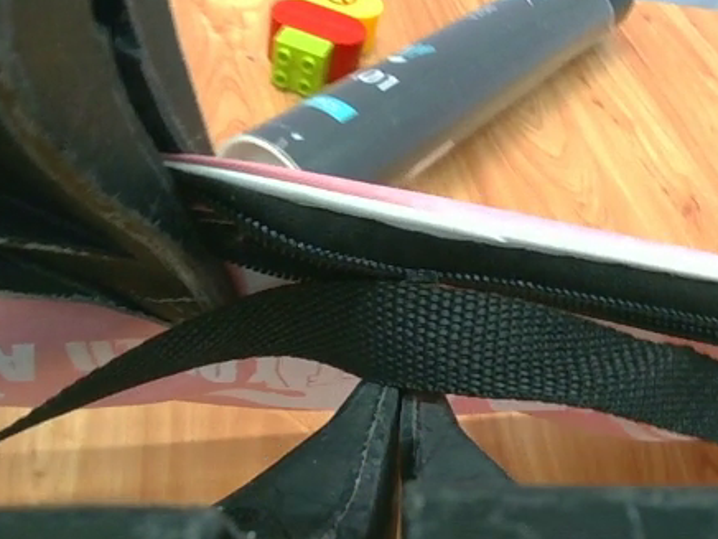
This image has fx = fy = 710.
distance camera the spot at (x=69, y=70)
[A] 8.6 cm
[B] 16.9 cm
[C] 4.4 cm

[A] 8.6 cm

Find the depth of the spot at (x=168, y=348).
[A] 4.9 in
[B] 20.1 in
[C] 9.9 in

[A] 4.9 in

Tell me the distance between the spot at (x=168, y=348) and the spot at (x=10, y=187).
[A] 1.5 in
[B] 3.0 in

[A] 1.5 in

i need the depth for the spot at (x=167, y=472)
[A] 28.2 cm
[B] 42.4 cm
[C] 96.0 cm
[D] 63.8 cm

[A] 28.2 cm

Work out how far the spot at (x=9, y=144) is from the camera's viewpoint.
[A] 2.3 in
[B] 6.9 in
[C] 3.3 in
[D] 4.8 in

[C] 3.3 in

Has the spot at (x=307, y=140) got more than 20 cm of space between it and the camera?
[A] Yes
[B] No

[A] Yes

